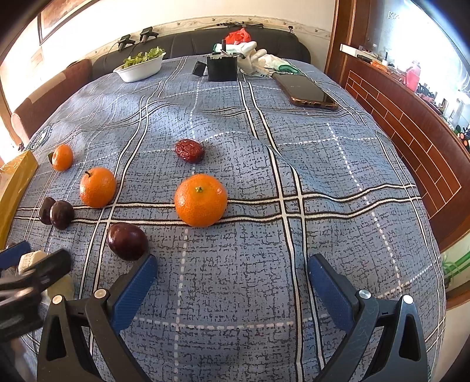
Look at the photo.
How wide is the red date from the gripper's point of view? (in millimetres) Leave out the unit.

20

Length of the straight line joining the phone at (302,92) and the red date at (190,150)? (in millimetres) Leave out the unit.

215

